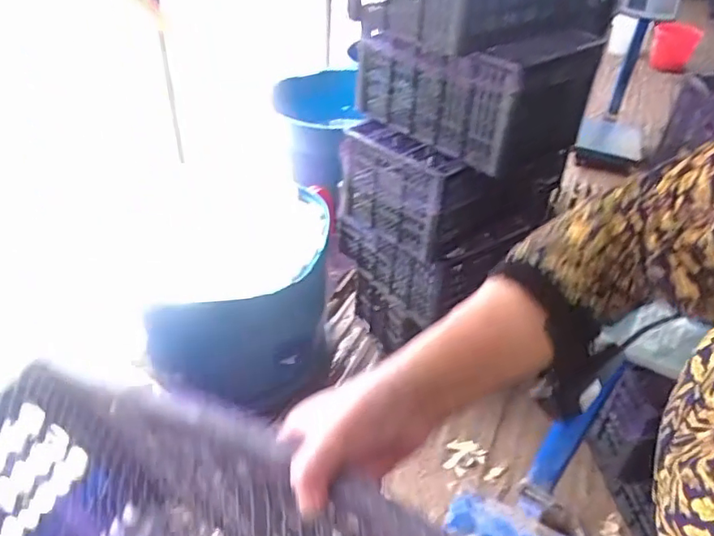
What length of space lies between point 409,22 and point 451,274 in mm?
518

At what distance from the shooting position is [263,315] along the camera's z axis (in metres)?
1.23

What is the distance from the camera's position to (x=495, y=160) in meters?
1.06

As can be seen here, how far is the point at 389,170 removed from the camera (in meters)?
1.18

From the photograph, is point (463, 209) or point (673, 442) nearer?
point (673, 442)

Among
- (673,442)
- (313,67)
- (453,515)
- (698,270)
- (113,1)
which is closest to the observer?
(673,442)

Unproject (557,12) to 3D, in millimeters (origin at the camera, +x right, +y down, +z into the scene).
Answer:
(385, -490, 1090)

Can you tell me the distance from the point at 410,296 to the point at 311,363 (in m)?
0.30

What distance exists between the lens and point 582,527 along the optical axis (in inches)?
47.87

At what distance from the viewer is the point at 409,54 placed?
1.10 meters

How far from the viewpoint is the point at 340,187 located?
1368 millimetres

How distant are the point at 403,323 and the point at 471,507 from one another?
0.43 metres

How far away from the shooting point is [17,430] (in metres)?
0.47

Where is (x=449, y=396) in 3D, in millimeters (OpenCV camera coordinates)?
(58, 81, 358)

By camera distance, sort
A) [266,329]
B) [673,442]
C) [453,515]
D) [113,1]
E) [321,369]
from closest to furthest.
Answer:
[673,442]
[113,1]
[453,515]
[266,329]
[321,369]

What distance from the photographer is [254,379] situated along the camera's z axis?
1332 millimetres

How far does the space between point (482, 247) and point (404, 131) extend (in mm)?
303

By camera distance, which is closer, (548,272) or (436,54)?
(548,272)

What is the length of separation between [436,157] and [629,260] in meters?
0.82

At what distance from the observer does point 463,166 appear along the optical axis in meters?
1.08

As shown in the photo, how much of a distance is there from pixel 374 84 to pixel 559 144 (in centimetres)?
41.3

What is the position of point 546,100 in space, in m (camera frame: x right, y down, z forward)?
(0.352, -0.311, 1.055)
